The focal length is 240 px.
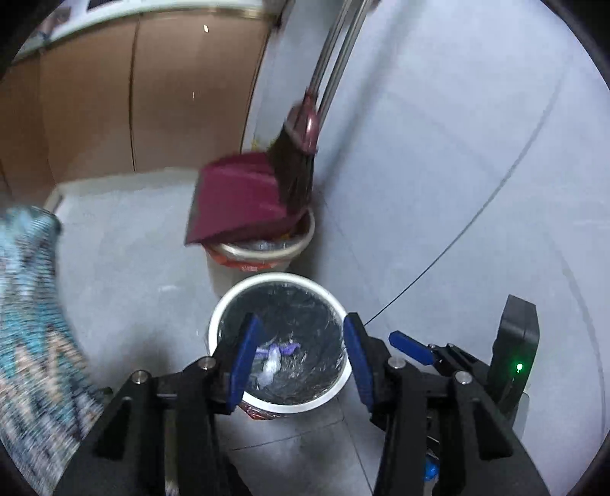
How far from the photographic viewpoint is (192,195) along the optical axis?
0.889 metres

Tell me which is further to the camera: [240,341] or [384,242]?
[384,242]

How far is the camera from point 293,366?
1.564ft

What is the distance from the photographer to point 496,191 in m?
0.200

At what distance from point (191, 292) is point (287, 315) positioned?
1.088 ft

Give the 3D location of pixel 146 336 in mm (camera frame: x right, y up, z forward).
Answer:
(-426, -219, 514)

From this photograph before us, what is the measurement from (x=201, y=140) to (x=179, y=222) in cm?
33.0

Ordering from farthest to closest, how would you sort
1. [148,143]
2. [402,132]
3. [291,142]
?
[148,143] → [291,142] → [402,132]

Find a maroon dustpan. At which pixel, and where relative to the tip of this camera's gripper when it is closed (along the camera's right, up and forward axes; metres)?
[236,198], offset (-0.140, 0.160, 0.349)

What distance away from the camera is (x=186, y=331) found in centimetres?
56.7

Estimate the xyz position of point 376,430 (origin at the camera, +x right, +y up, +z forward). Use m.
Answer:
(0.172, -0.404, 0.415)

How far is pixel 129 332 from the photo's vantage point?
49.7 centimetres

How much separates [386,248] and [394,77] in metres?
0.324

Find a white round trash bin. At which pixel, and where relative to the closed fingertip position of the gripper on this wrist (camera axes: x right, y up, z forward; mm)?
[229, 301], offset (-122, -41, 246)

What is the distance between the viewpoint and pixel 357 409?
1.577ft

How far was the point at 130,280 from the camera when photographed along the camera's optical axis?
58.9cm

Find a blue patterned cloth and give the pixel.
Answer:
[30, 324]

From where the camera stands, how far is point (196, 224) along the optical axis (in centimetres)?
42.4

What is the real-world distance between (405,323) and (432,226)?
0.551 ft

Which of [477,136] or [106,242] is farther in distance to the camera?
[106,242]

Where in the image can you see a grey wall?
(458,153)
